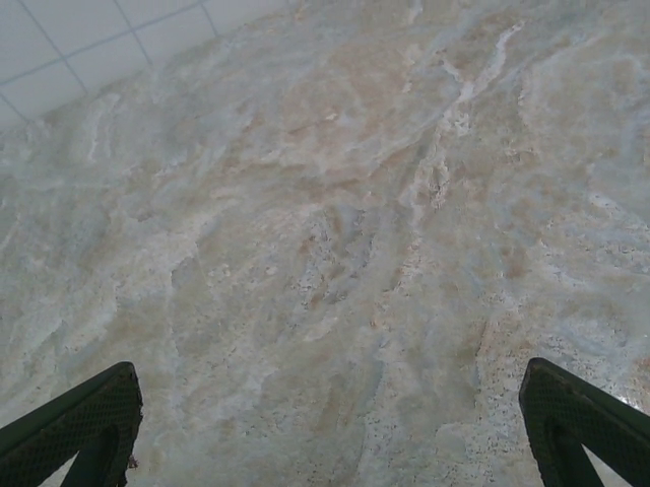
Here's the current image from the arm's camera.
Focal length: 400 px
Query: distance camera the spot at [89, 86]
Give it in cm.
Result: approx. 40.7 cm
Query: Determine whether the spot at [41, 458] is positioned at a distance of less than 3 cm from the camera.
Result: nope
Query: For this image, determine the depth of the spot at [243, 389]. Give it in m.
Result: approx. 0.172 m
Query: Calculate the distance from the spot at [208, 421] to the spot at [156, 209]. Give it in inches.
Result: approx. 5.9 in
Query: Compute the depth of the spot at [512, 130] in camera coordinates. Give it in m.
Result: approx. 0.216 m
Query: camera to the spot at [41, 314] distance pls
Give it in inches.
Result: approx. 9.2 in
